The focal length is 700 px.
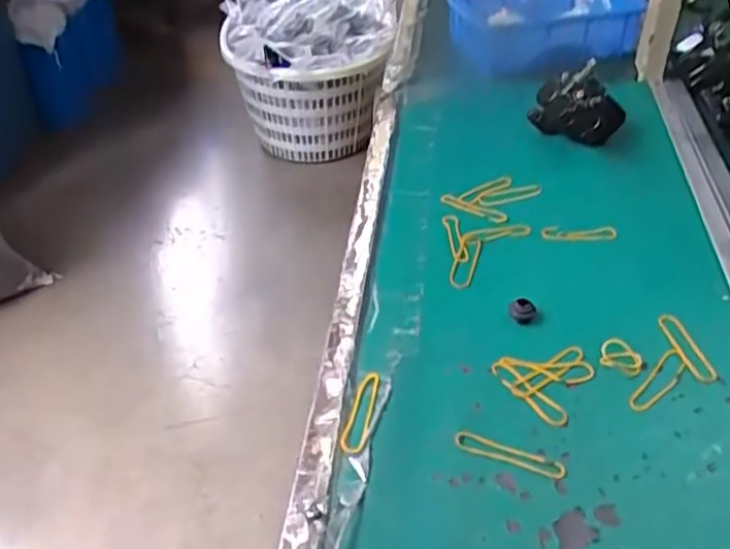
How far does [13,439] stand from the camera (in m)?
1.39

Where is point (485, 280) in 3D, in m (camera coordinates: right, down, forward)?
(0.090, 0.004, 0.524)

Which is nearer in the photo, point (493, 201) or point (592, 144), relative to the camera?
point (493, 201)

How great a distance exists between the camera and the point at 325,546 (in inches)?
14.16

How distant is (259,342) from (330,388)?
113.6cm

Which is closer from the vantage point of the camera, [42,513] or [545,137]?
[545,137]

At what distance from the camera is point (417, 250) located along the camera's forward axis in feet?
1.81

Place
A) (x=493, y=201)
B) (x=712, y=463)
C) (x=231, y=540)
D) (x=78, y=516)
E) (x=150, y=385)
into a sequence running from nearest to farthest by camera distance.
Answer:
(x=712, y=463), (x=493, y=201), (x=231, y=540), (x=78, y=516), (x=150, y=385)

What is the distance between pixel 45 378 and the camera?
4.903 ft

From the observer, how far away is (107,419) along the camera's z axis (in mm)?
1361

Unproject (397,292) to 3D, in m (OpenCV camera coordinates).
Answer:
(0.024, 0.013, 0.516)

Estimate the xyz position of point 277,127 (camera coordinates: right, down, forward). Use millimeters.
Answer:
(-276, -465, 2219)

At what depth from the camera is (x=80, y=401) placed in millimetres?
1416

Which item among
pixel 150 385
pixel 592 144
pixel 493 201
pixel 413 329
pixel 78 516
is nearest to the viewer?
pixel 413 329

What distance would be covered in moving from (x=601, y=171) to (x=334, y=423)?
390 millimetres

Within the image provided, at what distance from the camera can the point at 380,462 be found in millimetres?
402

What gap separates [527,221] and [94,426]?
1.07m

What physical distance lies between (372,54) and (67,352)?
1.25 m

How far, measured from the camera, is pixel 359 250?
0.55 meters

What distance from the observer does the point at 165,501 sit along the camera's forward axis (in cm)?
122.4

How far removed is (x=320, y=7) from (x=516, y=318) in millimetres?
1889

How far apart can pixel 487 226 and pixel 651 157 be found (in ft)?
0.71

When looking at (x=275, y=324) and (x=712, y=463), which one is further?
(x=275, y=324)
